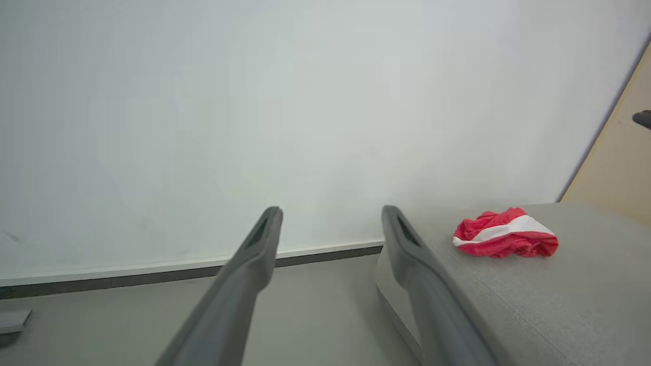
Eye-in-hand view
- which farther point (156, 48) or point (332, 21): point (332, 21)
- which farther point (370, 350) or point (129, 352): point (370, 350)
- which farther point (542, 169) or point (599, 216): point (542, 169)
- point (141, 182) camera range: 57.9 centimetres
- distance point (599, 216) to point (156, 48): 128.4 centimetres
